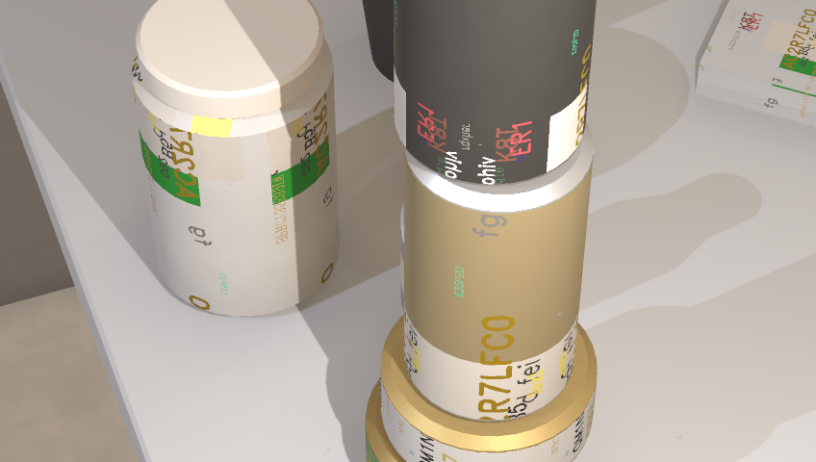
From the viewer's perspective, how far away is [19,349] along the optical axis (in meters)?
2.035

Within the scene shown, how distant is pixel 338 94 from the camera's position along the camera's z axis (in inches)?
39.28

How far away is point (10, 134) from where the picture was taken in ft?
6.295

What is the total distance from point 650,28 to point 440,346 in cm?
34.3

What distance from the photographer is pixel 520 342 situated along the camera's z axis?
0.733m

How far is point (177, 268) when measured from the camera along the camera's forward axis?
2.899ft

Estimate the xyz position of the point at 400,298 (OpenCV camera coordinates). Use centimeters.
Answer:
(-0.3, 3.0, 90.6)

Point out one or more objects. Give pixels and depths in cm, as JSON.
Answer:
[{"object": "can", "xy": [494, 287], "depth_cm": 70.9}]

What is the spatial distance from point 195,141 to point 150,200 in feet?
0.223

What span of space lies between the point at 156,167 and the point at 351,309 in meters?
0.115

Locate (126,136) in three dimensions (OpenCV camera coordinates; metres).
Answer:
(-0.136, -0.046, 0.978)

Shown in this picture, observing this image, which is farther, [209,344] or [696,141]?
[696,141]

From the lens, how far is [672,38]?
3.367 ft

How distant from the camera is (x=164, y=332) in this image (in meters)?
0.892

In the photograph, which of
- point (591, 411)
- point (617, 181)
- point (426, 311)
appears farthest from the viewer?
point (617, 181)

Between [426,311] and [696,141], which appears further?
[696,141]

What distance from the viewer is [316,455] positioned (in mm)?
846

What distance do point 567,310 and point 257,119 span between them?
15.8 centimetres
